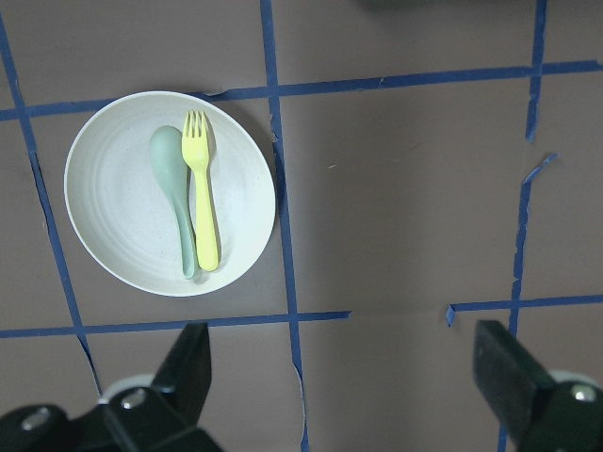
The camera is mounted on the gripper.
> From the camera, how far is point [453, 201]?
Roughly 17.2 in from the viewpoint.
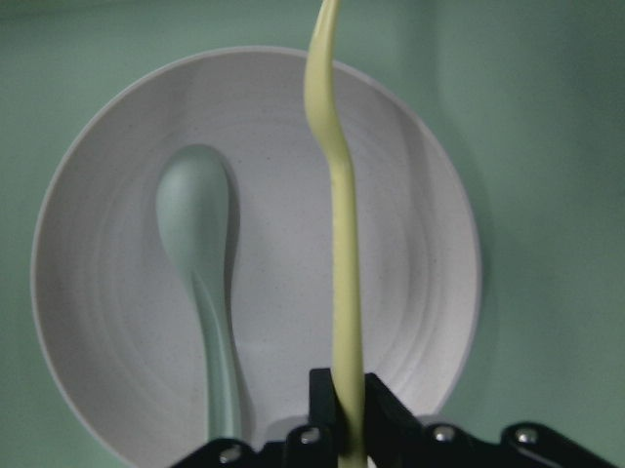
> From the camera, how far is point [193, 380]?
Roughly 8.6 in from the viewpoint.
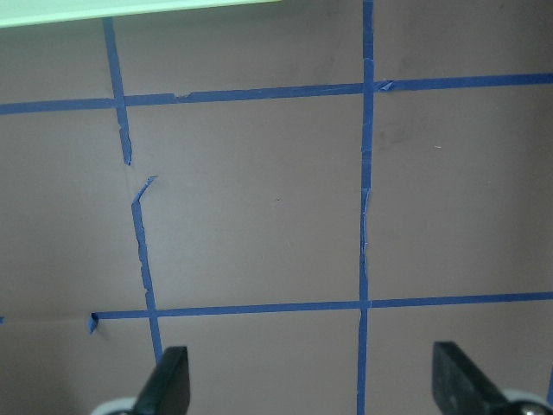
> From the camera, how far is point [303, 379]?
Roughly 19.3 in from the viewpoint.
